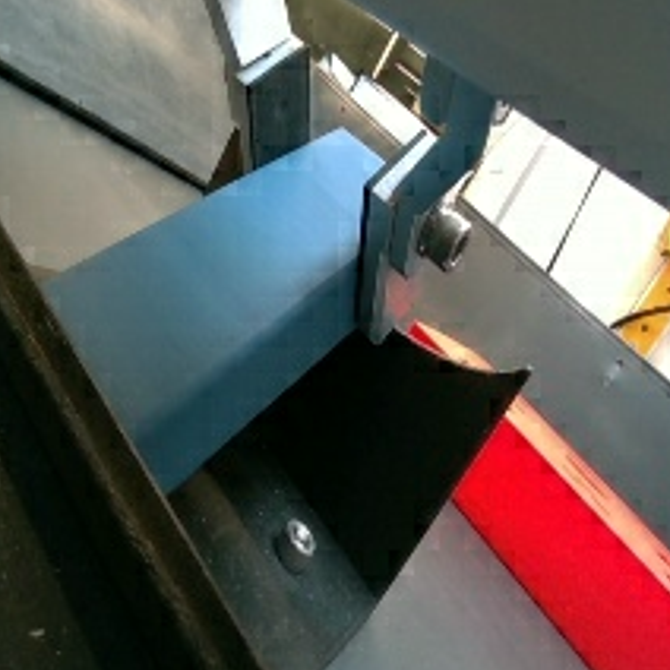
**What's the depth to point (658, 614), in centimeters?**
25.1 centimeters

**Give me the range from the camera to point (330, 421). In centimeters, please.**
15.7 centimeters

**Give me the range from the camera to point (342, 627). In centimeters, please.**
12.9 centimeters

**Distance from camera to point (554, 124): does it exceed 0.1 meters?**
no

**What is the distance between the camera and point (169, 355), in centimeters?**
9.5 centimeters

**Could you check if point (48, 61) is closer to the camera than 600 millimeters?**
yes

